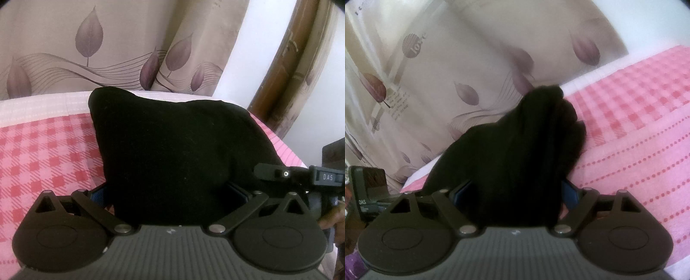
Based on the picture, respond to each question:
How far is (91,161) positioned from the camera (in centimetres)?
16.9

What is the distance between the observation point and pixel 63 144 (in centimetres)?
16.9

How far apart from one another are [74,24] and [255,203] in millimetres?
328

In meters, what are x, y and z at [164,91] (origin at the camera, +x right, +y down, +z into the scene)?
(-0.015, -0.120, 0.364)

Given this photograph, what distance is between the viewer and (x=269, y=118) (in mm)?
1113

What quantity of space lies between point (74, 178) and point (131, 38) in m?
0.26

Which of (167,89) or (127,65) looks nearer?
(127,65)

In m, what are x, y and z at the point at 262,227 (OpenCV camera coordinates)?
(0.040, 0.037, 0.056)

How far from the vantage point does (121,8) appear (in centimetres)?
20.1

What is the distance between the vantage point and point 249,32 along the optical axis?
1.319ft

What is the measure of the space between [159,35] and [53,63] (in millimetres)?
216

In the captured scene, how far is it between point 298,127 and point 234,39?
1173mm

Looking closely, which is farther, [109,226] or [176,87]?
[176,87]

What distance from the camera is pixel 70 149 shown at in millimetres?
169

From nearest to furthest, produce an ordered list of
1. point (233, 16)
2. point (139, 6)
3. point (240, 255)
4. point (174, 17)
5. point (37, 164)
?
point (240, 255) → point (37, 164) → point (139, 6) → point (174, 17) → point (233, 16)

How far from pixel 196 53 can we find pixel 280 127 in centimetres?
107.4

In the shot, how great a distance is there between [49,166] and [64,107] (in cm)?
12.3

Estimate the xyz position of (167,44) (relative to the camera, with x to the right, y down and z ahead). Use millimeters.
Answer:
(-7, -216, 304)

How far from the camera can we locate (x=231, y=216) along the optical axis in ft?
0.23

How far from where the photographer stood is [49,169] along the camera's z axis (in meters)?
0.14

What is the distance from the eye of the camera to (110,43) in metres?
0.24

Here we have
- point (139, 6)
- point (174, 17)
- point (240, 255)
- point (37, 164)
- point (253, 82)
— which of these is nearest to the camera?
point (240, 255)

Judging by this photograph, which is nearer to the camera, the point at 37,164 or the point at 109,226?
the point at 109,226
